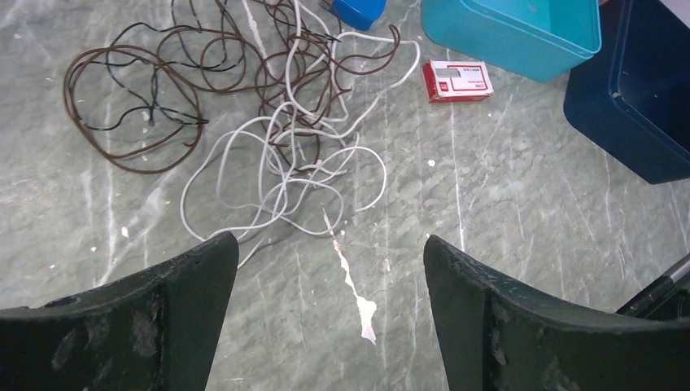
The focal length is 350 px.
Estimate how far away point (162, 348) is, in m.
0.088
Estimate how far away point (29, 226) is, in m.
0.213
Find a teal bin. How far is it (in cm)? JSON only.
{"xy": [535, 37], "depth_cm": 33.8}
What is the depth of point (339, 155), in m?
0.297
